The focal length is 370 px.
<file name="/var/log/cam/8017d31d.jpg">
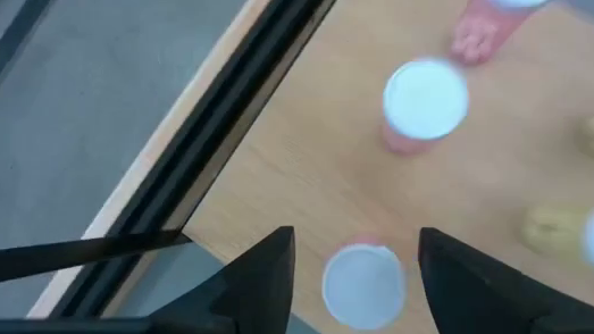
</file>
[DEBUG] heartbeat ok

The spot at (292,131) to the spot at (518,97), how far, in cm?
Approximately 9.4 cm.
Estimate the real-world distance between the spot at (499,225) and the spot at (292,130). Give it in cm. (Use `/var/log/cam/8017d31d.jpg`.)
Estimated: 9.6 cm.
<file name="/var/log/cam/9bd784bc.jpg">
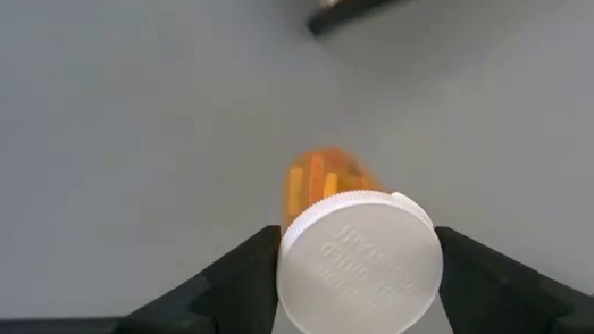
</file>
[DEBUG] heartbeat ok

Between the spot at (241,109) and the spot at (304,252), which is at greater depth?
My answer is the spot at (241,109).
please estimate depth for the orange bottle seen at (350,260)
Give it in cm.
About 8.8 cm.
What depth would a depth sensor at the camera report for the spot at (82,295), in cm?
Approximately 18.1 cm.
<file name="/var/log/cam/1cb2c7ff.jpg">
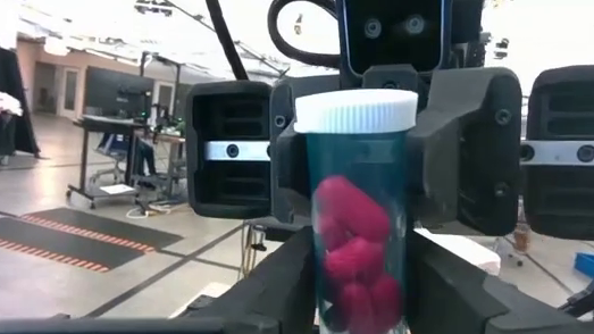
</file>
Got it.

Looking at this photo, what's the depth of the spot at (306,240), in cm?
Estimated at 9.4 cm.
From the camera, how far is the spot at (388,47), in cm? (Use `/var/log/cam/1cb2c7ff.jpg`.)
I'd estimate 17.0 cm.
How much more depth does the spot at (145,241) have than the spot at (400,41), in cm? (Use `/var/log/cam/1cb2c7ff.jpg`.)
Depth difference is 331.4 cm.
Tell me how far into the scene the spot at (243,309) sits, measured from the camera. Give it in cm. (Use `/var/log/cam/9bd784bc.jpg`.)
The camera is 7.2 cm from the spot at (243,309).
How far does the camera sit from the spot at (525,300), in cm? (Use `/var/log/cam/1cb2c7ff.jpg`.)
Depth: 6.0 cm.
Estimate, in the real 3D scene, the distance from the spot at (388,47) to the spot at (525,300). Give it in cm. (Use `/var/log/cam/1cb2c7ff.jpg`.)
roughly 13.5 cm
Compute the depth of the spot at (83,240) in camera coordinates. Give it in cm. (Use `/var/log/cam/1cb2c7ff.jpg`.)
About 329.1 cm.
